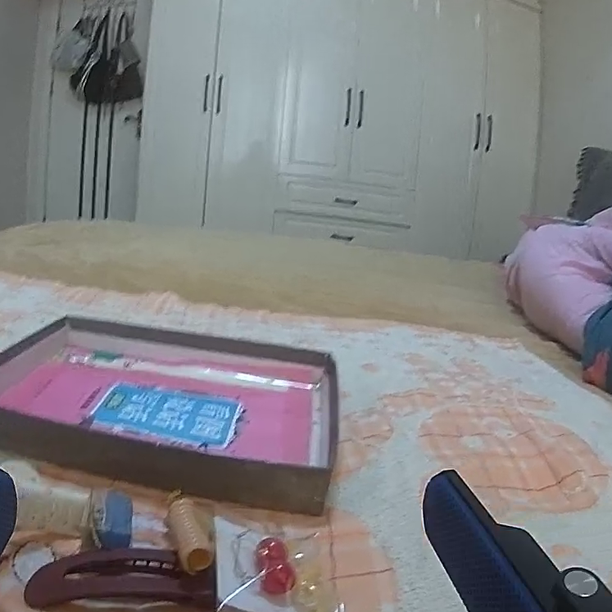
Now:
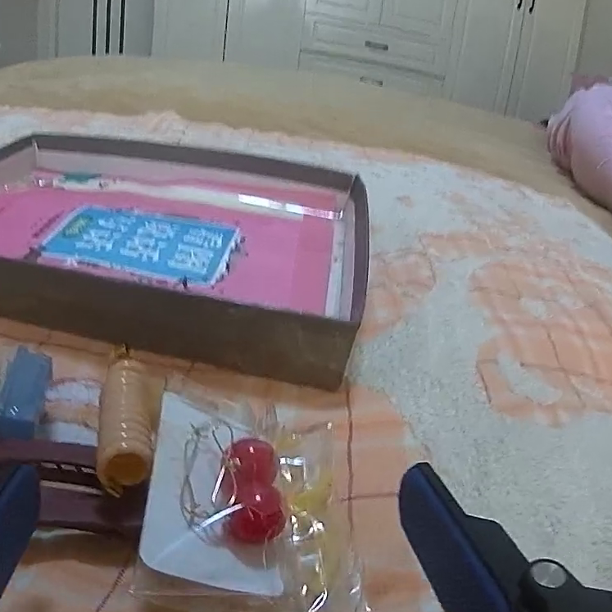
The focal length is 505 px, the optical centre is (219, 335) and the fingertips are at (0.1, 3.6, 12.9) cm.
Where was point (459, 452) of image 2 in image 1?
[407, 547]
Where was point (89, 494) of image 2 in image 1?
[170, 578]
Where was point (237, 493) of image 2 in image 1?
[267, 566]
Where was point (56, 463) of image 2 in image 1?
[146, 561]
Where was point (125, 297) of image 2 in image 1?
[166, 456]
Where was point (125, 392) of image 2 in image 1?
[187, 516]
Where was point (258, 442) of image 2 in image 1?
[276, 539]
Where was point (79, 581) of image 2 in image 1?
out of view
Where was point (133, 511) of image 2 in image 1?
[204, 584]
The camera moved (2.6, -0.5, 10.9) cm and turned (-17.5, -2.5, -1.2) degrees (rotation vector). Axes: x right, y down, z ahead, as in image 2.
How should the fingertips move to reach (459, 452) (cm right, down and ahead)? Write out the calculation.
In image 1: (407, 547)
Lens distortion: too large to triangulate
Depth by eye: about 19.5 cm
Right of the camera: about 10.3 cm
Down from the camera: about 5.0 cm
From the fingertips = (right, down, depth) - fingertips = (10.3, 5.0, 19.5) - (0.1, 3.6, 12.9) = (10.2, 1.4, 6.6) cm
Between the fingers? no
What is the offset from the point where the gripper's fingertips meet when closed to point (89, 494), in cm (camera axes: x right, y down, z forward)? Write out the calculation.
In image 1: (170, 578)
Lens distortion: significant, but it mostly cancels in the depth
With the camera's turn undone = (170, 578) rotated by (17.5, 2.5, 1.2) degrees = (193, 407)
Disparity in x = 193 - 89 = 104 px
Pixels from centre = 193 - 219 = -26 px
Depth = (focal length * move right - pixels from centre * move ahead) / disparity = (505 * 2.6 - (-26) * 10.9) / 104 = (1313 - (-283.4)) / 104 = 1596.4 / 104 = 15.4 cm
Right of the camera: about -4.2 cm
Down from the camera: about 5.1 cm
From the fingertips = (right, down, depth) - fingertips = (-4.2, 5.1, 15.4) - (0.1, 3.6, 12.9) = (-4.3, 1.5, 2.5) cm
Between the fingers? no
